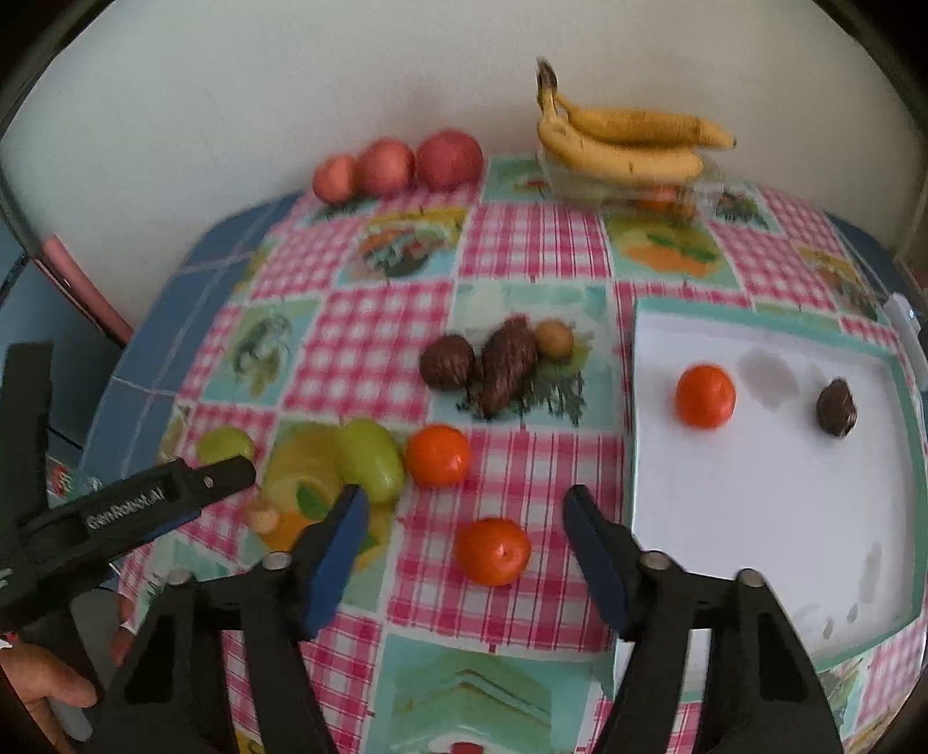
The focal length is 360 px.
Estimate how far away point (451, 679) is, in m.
0.148
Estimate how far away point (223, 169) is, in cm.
43.2
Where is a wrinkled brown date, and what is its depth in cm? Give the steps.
Location: (446, 362)
Edge pixels: (419, 362), (475, 362)
Size in pixels = 475 - 419 = 56 px
Real size ≈ 3.5 cm
Distance = focal length × real size / size in pixels = 360 × 3.5 / 56 = 22.5 cm
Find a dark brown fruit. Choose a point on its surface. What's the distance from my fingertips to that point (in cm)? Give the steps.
Where the fingertips would meet: at (465, 496), depth ≈ 12.9 cm
Dark brown fruit: at (510, 354), depth ≈ 20.7 cm
Ahead = object depth - fingertip depth = 20.7 - 12.9 = 7.8 cm
Right of the fingertips ≈ 2.7 cm
Down from the fingertips ≈ -6.2 cm
Distance = √(ahead² + right² + down²) = √(7.8² + 2.7² + (-6.2)²) = 10.3 cm
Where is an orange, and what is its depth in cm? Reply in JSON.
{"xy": [491, 548], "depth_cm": 15.7}
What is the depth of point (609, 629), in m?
0.147
